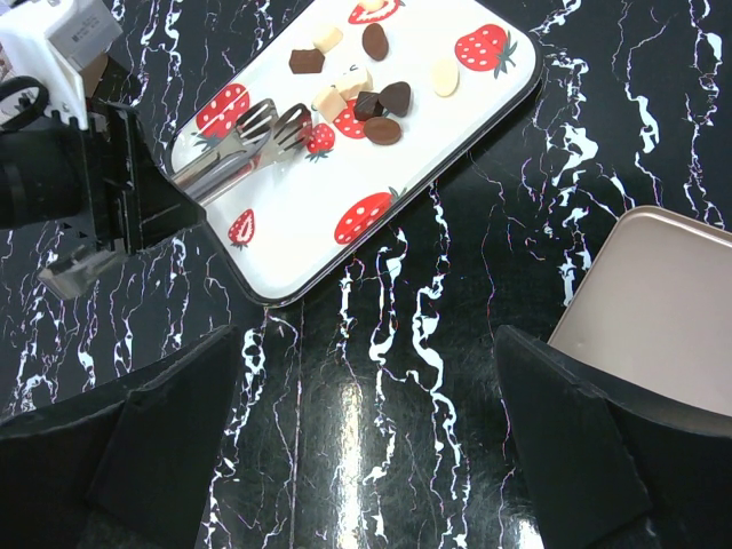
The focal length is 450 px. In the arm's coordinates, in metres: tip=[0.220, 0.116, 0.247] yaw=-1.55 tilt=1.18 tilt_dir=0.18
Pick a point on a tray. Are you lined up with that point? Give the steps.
Tray: at (293, 220)
Where the gripper would land if lowered vertically: (468, 378)
Offset right in the picture ≈ -0.161 m
Offset up in the picture ≈ 0.157 m
Picture right, in the arm's axes = (cos(yaw), sin(yaw)) = (cos(-1.55), sin(-1.55)) = (0.021, -1.000)
Picture up, in the arm's axes = (-sin(yaw), cos(yaw)) = (1.000, 0.021)
Move = offset right × picture right + offset up × picture up = -0.161 × (0.021, -1.000) + 0.157 × (1.000, 0.021) = (0.154, 0.164) m
New position = tip + move = (0.220, 0.116) + (0.154, 0.164) = (0.374, 0.280) m
Length of the move = √(0.154² + 0.164²) = 0.225 m
Lined up (within 0.02 m)? 0.225 ≥ 0.02, so no
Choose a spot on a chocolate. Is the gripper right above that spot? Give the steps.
Chocolate: at (305, 62)
Where the gripper would land if lowered vertically: (468, 378)
Offset right in the picture ≈ -0.148 m
Offset up in the picture ≈ 0.334 m
Picture right, in the arm's axes = (cos(yaw), sin(yaw)) = (cos(-1.55), sin(-1.55)) = (0.021, -1.000)
Picture up, in the arm's axes = (-sin(yaw), cos(yaw)) = (1.000, 0.021)
Move = offset right × picture right + offset up × picture up = -0.148 × (0.021, -1.000) + 0.334 × (1.000, 0.021) = (0.331, 0.155) m
New position = tip + move = (0.220, 0.116) + (0.331, 0.155) = (0.551, 0.271) m
Length of the move = √(0.331² + 0.155²) = 0.365 m
Lined up (within 0.02 m)? 0.365 ≥ 0.02, so no
